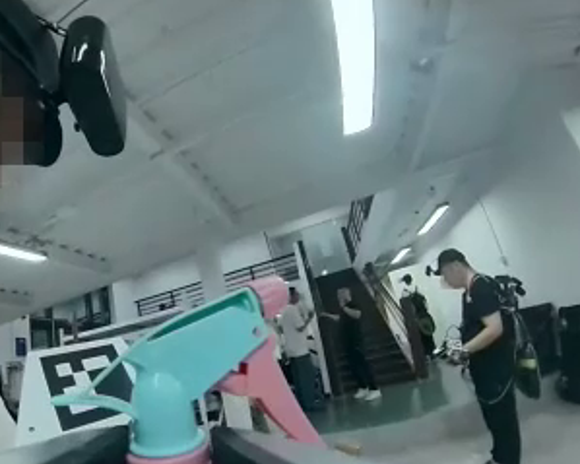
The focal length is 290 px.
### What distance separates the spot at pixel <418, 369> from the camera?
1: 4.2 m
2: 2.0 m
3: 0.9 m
1

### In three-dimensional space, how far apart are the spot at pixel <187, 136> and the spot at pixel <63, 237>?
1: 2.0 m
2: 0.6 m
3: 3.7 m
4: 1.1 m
1

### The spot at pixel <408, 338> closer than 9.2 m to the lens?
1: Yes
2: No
1

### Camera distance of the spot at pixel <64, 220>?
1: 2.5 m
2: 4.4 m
1

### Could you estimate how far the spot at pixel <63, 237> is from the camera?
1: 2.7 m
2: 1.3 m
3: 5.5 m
1

